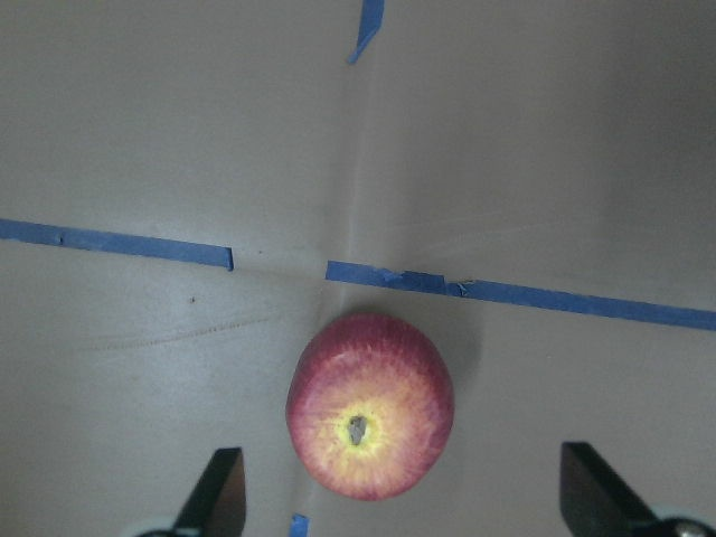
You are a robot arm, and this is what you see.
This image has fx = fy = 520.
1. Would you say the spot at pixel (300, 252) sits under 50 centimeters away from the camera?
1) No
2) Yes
2)
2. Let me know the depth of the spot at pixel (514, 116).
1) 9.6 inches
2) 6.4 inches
1)
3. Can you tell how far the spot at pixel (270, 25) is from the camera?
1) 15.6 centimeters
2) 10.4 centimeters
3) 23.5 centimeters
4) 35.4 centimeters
3)
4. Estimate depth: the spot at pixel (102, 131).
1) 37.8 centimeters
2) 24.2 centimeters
2)
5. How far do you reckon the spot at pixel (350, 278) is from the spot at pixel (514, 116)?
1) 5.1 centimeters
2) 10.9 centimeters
2)
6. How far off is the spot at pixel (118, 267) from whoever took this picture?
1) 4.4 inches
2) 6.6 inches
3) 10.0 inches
3)
